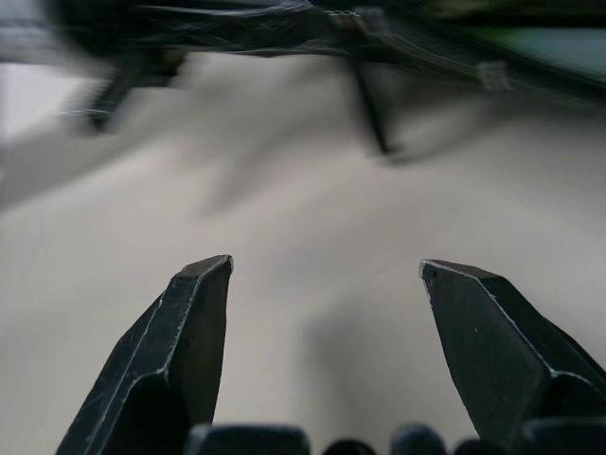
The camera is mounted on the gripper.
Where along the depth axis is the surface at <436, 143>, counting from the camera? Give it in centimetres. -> Roughly 16.8 cm from the viewpoint.
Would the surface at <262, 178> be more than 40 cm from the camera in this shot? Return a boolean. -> False
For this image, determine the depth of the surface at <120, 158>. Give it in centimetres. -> It's roughly 21.6 cm from the lens.
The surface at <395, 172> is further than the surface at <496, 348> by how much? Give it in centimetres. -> 9.7 cm, approximately.
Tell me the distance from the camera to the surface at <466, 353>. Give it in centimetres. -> Its depth is about 8.0 cm.
